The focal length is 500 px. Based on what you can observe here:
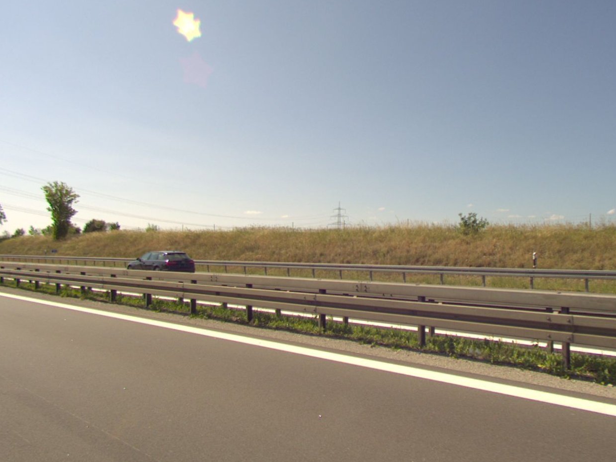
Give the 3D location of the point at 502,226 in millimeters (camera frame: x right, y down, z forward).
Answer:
(11669, -237, 28972)

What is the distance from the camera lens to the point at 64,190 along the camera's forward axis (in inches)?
2722

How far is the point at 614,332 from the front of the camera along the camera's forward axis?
16.7 feet

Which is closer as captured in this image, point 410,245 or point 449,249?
point 449,249

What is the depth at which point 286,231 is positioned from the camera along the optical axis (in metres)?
43.6

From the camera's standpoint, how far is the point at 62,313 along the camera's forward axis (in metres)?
11.8

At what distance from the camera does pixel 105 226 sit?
65.8 metres

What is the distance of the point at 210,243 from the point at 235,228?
2480 millimetres

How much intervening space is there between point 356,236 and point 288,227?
752 cm

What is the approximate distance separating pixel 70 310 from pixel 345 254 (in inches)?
772

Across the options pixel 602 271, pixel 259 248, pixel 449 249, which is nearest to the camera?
pixel 602 271

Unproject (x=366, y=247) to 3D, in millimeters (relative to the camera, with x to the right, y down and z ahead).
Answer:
(3623, 989, 30429)

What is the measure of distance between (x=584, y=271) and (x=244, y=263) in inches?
925

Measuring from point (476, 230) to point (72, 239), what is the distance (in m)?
54.4

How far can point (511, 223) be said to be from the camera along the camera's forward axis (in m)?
27.7

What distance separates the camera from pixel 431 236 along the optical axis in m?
29.1

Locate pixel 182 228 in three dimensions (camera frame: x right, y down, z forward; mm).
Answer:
(-13441, -222, 54503)

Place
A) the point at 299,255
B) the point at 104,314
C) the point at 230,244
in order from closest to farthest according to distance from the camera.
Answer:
the point at 104,314 → the point at 299,255 → the point at 230,244

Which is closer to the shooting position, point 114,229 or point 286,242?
point 286,242

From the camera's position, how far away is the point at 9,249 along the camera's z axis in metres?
75.8

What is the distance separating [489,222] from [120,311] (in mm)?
22942

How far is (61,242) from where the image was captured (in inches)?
2659

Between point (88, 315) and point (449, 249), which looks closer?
point (88, 315)
